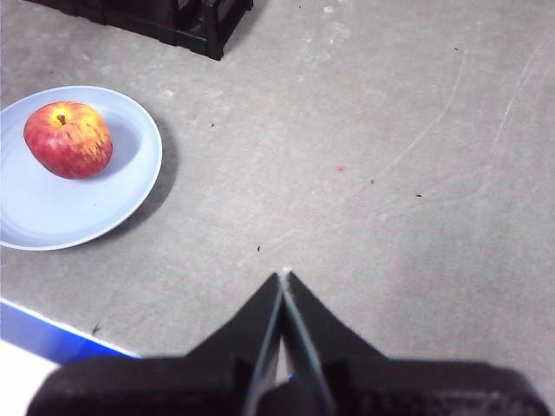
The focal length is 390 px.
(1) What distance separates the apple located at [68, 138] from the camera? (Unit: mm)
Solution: about 359 mm
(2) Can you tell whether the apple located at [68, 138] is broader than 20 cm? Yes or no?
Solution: no
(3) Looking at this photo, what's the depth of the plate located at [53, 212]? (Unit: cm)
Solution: about 38.9 cm
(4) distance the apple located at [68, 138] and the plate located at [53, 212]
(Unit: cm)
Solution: about 8.1 cm
